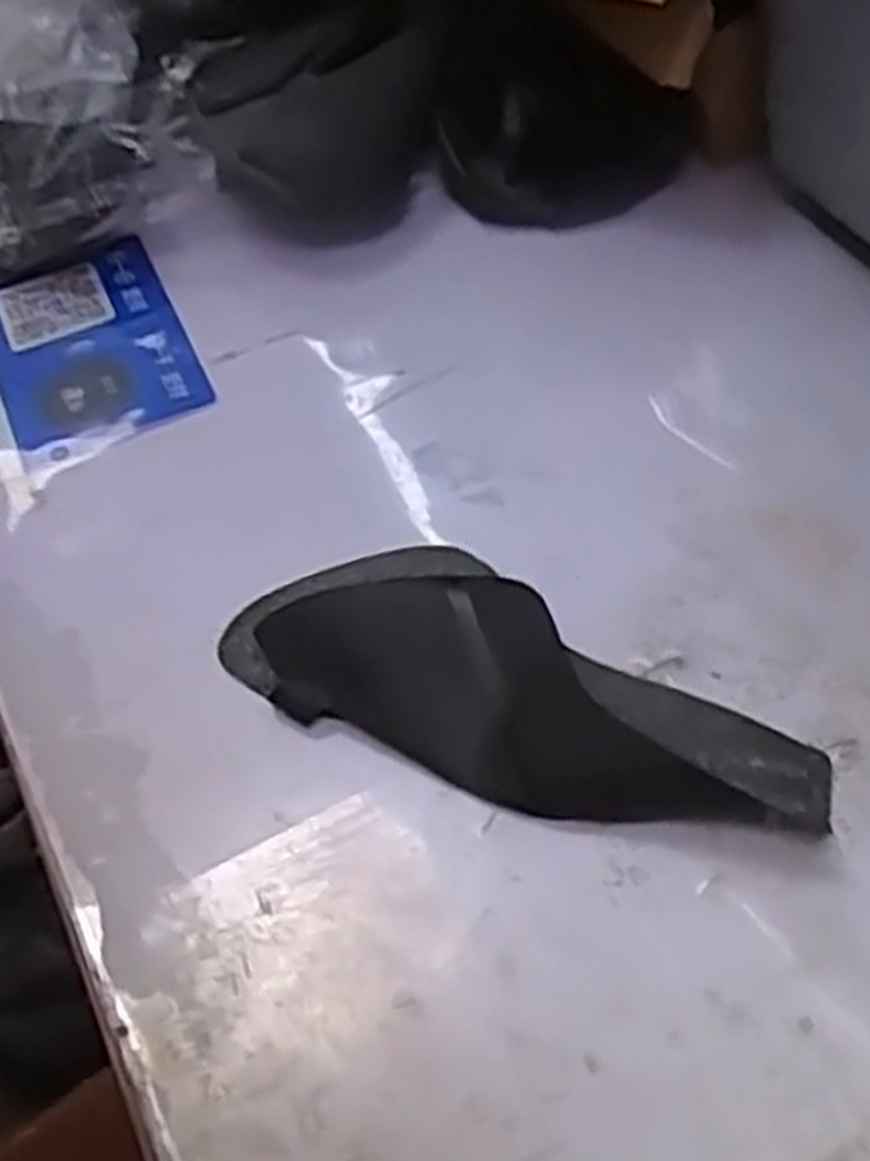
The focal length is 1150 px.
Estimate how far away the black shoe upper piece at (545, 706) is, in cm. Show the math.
Edges: (264, 594), (830, 829)
Physical size ~ 24.5 cm
Size in pixels = sqrt((830 - 264)**2 + (829 - 594)**2) = 613 px
Distance = focal length * physical size / size in pixels = 1150 * 24.5 / 613 = 46.0 cm
